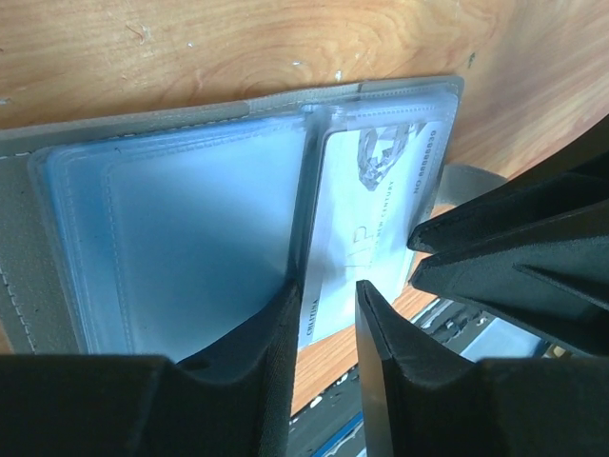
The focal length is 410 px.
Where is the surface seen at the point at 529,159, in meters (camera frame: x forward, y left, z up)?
(0.258, -0.147, 0.045)

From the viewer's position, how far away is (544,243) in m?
0.128

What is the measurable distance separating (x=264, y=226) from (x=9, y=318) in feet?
0.203

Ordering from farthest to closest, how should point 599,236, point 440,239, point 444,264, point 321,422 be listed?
point 321,422
point 440,239
point 444,264
point 599,236

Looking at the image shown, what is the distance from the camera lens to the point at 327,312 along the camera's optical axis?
159 mm

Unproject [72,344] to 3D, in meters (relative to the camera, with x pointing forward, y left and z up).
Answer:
(0.099, 0.054, -0.027)

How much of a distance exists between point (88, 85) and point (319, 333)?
11.7cm

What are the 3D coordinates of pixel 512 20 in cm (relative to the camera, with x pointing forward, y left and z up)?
(16.8, -8.8, 8.8)

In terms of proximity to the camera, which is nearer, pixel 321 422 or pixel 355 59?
pixel 355 59

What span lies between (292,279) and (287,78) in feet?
0.208

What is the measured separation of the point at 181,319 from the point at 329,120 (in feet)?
0.226

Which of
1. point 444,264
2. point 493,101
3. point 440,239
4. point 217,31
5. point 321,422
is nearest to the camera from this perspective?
point 217,31

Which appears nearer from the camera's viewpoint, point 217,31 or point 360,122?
point 217,31

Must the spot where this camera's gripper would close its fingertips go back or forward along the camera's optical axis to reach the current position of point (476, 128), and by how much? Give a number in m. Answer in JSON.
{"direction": "forward", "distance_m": 0.042}

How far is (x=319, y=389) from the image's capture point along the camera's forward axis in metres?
0.219

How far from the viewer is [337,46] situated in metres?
0.116

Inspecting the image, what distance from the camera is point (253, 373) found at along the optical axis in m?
0.063

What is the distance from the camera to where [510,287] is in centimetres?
14.4

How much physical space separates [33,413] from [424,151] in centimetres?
14.1

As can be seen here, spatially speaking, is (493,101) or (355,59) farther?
(493,101)

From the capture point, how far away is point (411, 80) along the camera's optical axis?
143mm

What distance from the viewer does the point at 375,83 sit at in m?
0.132

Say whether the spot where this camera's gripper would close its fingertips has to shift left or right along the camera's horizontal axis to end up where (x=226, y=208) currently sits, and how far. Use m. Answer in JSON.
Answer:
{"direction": "left", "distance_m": 0.029}

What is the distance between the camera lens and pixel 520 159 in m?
0.246

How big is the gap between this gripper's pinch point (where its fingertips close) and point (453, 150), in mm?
91

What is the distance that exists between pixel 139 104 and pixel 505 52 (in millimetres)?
160

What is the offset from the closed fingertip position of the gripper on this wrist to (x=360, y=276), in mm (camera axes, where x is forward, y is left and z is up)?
(12, -13, 1)
